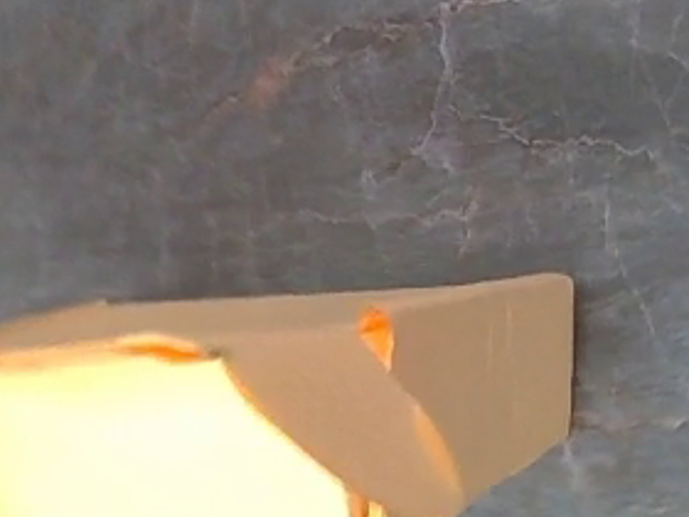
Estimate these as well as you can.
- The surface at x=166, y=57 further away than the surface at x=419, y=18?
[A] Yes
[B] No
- [A]
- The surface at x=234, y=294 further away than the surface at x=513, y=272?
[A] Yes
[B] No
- [A]
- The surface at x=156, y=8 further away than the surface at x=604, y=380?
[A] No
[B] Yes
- [B]
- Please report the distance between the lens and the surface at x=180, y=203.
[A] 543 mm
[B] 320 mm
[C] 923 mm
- [B]
